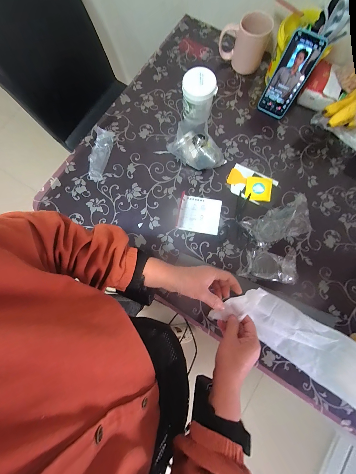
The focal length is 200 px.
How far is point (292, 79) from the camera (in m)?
0.507
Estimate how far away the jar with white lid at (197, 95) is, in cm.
53.2
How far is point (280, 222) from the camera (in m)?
0.482
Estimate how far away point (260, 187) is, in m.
0.522
